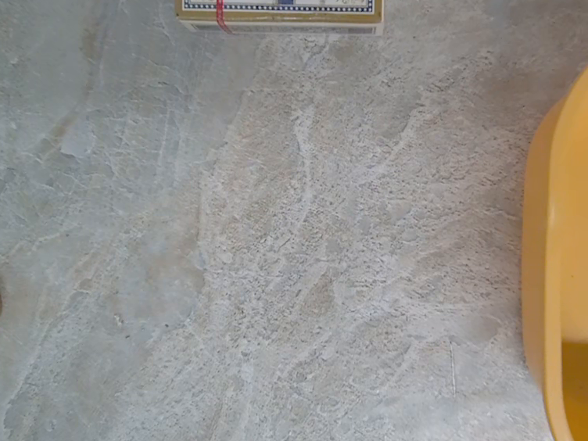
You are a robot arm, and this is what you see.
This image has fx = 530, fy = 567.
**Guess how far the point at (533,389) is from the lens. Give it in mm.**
Relative to the camera, the point at (533,389) sits at a depth of 230 millimetres.

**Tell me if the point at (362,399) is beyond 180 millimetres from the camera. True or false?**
True

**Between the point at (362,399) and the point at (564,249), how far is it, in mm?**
The distance from the point at (564,249) to the point at (362,399) is 110 millimetres.

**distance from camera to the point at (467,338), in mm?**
Relative to the camera, the point at (467,338) sits at a depth of 233 millimetres.

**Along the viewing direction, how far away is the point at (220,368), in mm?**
The camera is separated from the point at (220,368) by 249 millimetres.

